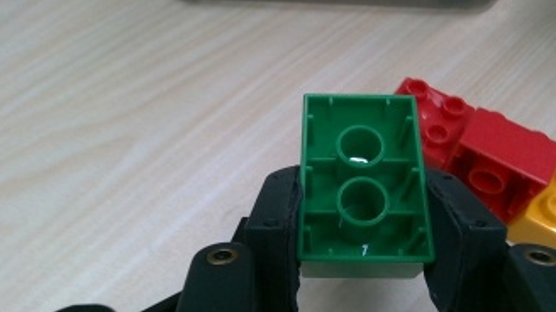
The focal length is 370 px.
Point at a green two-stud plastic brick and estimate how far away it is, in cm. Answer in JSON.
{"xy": [365, 234], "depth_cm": 9.1}
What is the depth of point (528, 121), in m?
0.171
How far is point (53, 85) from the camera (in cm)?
17.7
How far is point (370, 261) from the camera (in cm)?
8.6
